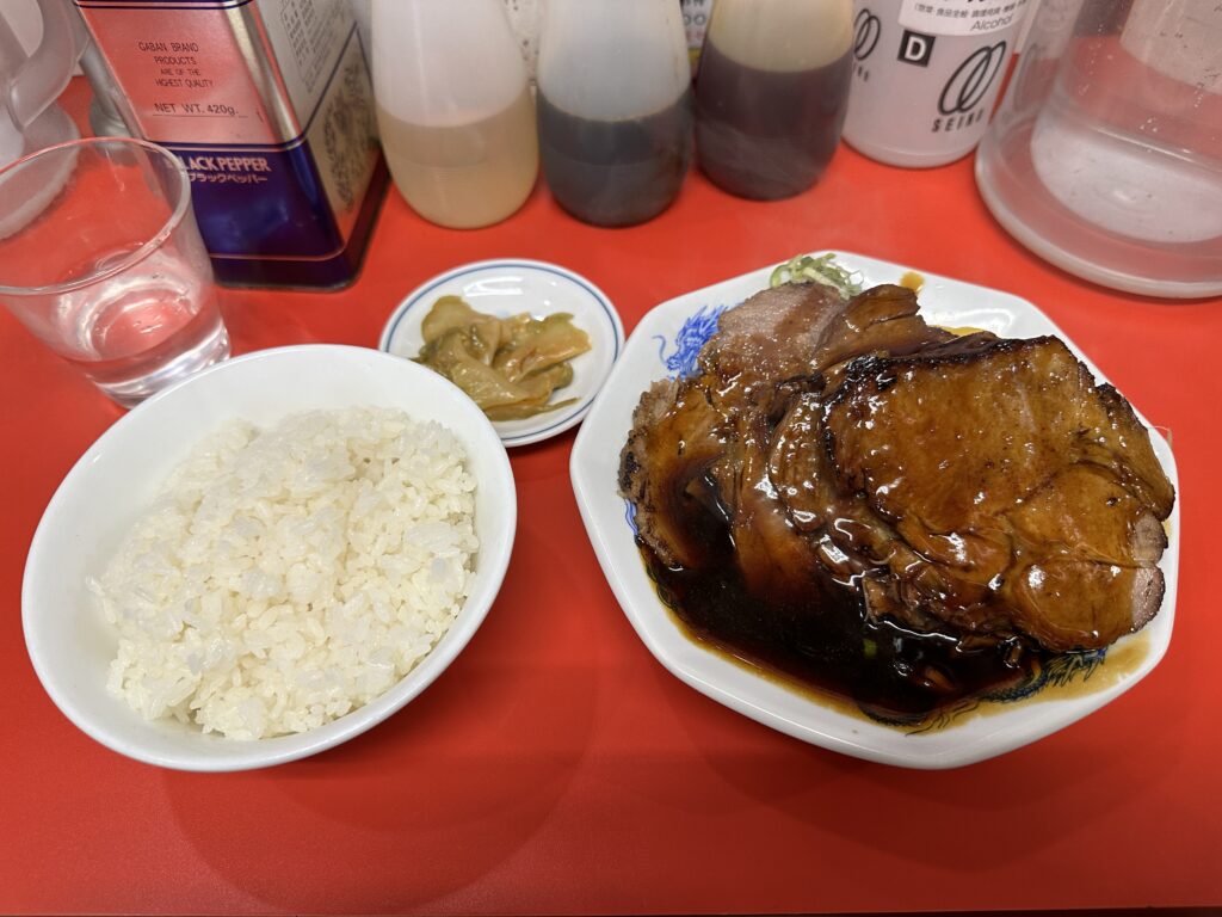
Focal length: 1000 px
In real life, the pickled vegetable is about 67 millimeters long.
The real width of the dark brown sauce bottle @ (767, 123) is roughly 71 millimeters.
The white bowl of rice is roughly 174 millimeters across.
Of the dark brown sauce bottle @ (767, 123) and the white plate @ (752, 688), the more remote from the camera is the dark brown sauce bottle.
Width-wise, the white plate @ (752, 688) comes in at 198 millimeters.
Comparing how far the green garnish and the white bowl of rice are from the camera, the nearer is the white bowl of rice.
